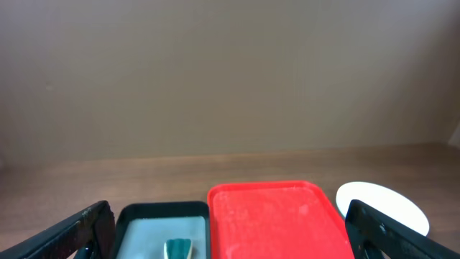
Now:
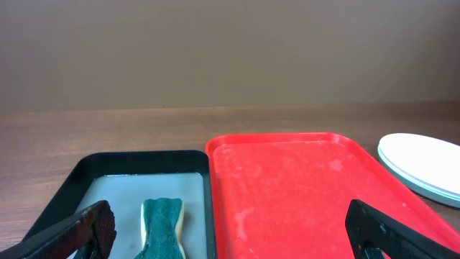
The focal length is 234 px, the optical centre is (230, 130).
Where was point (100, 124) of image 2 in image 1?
[128, 173]
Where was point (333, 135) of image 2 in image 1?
[305, 183]
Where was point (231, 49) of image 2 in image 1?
[228, 112]
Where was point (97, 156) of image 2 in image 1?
[132, 206]
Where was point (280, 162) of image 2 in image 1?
[262, 207]
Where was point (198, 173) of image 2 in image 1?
[202, 217]
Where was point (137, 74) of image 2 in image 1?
[156, 132]
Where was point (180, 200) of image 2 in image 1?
[189, 240]
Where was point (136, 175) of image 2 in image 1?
[158, 218]
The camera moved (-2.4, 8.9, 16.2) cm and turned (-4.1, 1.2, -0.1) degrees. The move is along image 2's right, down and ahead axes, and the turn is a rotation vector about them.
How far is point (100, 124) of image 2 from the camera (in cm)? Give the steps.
In image 1: (128, 173)
Lens distortion: small
With the camera's turn undone = (128, 173) rotated by (4.1, -1.2, 0.1) degrees = (123, 156)
Disparity in y = 156 - 124 = 32 px
Pixels from centre = 156 - 130 = 26 px
Depth = (focal length × move down - pixels from centre × move ahead) / disparity = (234 × 8.9 - 26 × 16.2) / 32 = (2082.6 - 421.2) / 32 = 1661.4 / 32 = 51.9 cm
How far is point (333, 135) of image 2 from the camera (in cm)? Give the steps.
In image 1: (305, 183)
Lens distortion: small
With the camera's turn undone = (305, 183) rotated by (4.1, -1.2, 0.1) degrees = (299, 165)
Disparity in x = 299 - 333 = -34 px
Pixels from centre = 299 - 230 = 69 px
Depth = (focal length × move right - pixels from centre × move ahead) / disparity = (234 × (-2.4) - 69 × 16.2) / (-34) = (-561.6 - 1117.8) / (-34) = -1679.4 / (-34) = 49.4 cm
